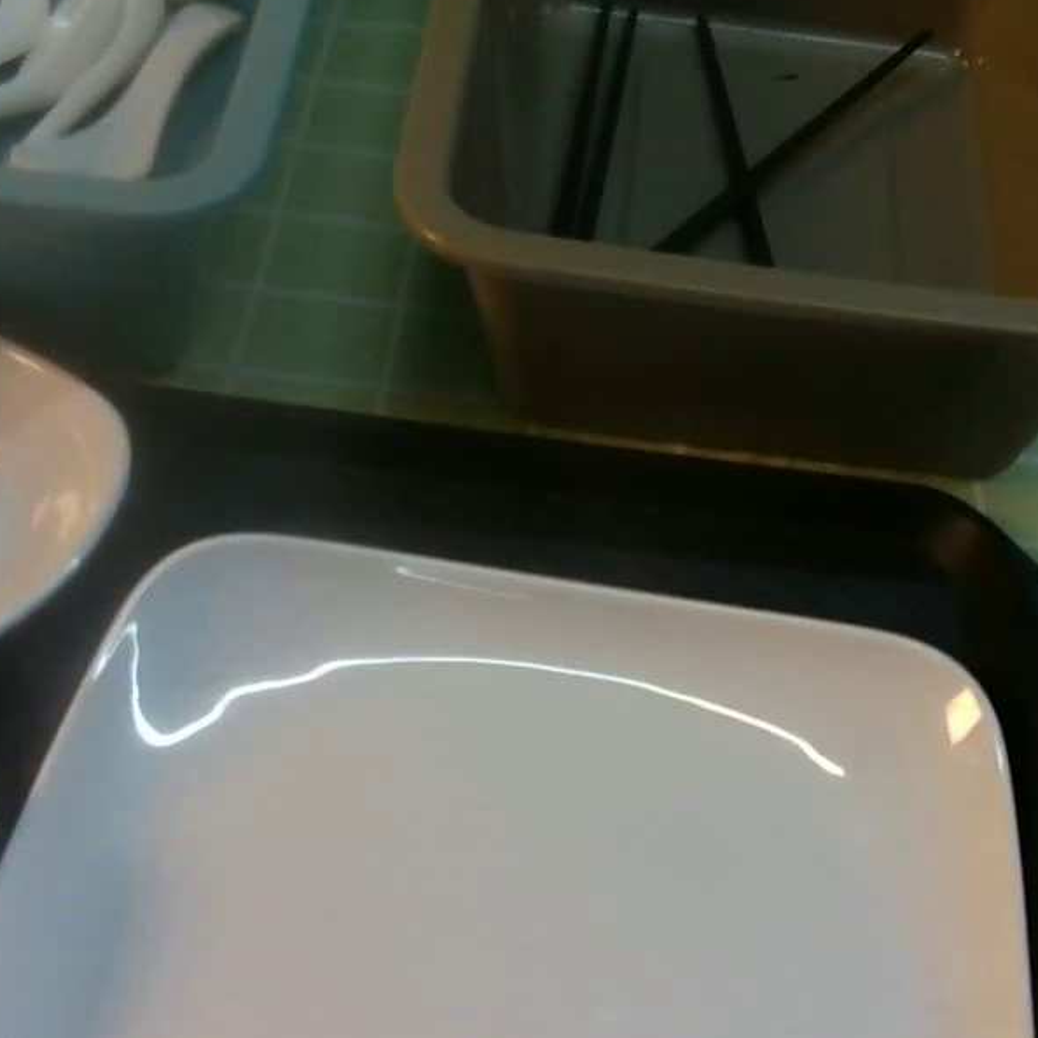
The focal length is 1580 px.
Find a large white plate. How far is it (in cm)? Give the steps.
Position in the image: (509, 921)
Endpoints: (0, 883), (1019, 883)
Size in the image = 1019 - 0 = 1019 px
Actual size ~ 24.7 cm
Distance = focal length * actual size / size in the image = 1580 * 24.7 / 1019 = 38.3 cm
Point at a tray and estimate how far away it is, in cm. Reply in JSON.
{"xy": [850, 551], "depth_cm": 47.7}
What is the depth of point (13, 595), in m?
0.416
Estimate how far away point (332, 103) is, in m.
0.606
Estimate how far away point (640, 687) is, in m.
0.435
